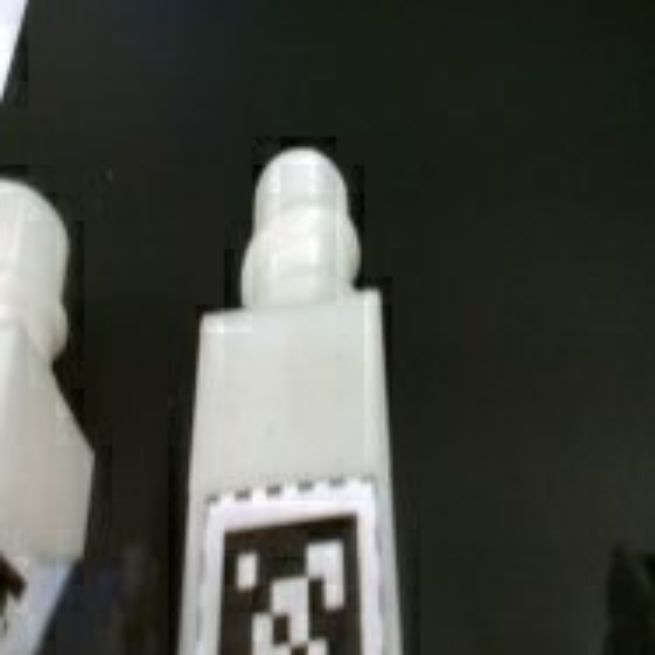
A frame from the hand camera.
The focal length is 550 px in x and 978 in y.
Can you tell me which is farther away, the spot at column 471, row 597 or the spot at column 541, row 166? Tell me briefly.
The spot at column 541, row 166 is the farther one.
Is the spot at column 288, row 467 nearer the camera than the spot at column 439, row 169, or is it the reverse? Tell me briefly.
I'd say the spot at column 288, row 467.
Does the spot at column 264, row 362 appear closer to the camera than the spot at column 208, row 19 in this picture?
yes
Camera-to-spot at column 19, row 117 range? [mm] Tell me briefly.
I'd estimate 163 millimeters.
